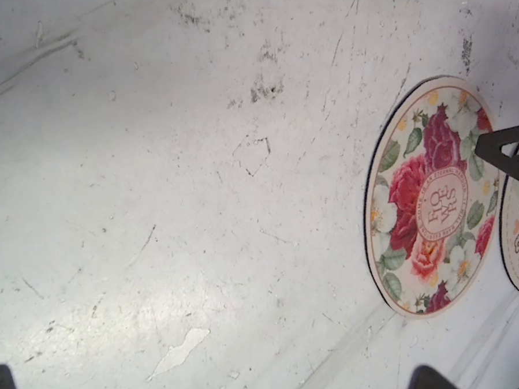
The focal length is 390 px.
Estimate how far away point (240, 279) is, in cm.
22.4
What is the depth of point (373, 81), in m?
0.26
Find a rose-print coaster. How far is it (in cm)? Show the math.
Pixel: (432, 197)
Endpoints: (415, 315), (450, 77)
Size in pixels = √((450 − 415)² + (315 − 77)²) = 241 px
True size ≈ 17.7 cm
Depth = focal length × true size ÷ size in pixels = 390 × 17.7 ÷ 241 = 28.6 cm
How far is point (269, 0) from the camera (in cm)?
21.5
